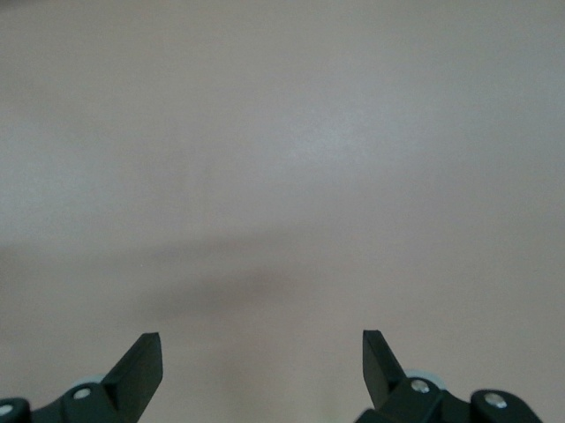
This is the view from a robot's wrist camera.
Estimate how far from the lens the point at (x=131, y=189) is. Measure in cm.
around 64.3 centimeters
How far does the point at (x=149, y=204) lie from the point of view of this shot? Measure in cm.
around 64.5 centimeters
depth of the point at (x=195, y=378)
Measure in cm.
around 66.4 centimeters
